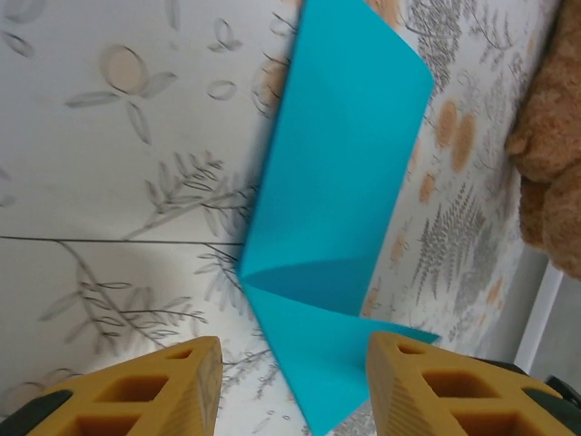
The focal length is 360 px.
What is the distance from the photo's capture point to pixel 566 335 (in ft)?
1.961

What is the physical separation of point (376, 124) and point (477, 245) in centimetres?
26.5

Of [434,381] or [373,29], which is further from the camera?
[373,29]

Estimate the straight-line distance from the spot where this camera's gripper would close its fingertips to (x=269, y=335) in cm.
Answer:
4.5

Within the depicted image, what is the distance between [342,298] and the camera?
0.174 m

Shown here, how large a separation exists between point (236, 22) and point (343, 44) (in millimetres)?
46

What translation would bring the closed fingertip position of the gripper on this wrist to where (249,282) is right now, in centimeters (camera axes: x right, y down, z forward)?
(-1.5, -1.3, 2.8)

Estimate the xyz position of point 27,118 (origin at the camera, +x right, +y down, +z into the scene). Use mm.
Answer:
(-49, -19, 67)

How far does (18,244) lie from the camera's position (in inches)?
2.80

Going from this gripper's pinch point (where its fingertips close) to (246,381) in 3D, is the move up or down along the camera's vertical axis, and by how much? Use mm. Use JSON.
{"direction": "down", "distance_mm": 29}

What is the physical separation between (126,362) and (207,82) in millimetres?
69

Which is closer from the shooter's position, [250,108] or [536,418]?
[536,418]

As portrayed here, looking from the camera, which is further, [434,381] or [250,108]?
[250,108]

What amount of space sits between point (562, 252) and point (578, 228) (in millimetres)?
24

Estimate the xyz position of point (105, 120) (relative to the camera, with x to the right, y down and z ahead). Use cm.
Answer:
(-3.9, -2.1, 7.7)

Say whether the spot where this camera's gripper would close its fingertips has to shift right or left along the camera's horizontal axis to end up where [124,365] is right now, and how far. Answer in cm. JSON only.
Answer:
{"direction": "left", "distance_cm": 3.6}

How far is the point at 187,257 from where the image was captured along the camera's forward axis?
0.102 metres

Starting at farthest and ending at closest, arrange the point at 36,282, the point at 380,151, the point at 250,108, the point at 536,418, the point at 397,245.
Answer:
the point at 397,245, the point at 380,151, the point at 250,108, the point at 36,282, the point at 536,418

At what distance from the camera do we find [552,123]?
0.298 metres

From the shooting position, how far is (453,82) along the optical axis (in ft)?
0.675

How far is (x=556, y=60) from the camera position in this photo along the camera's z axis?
312mm

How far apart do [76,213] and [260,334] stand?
83mm

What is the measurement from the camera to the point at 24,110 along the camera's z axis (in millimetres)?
66

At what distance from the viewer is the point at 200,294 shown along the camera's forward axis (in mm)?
109

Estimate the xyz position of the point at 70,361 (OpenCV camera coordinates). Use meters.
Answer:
(-0.052, 0.035, 0.085)

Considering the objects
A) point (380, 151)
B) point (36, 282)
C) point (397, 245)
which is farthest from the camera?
point (397, 245)

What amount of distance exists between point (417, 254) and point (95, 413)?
21.4 cm
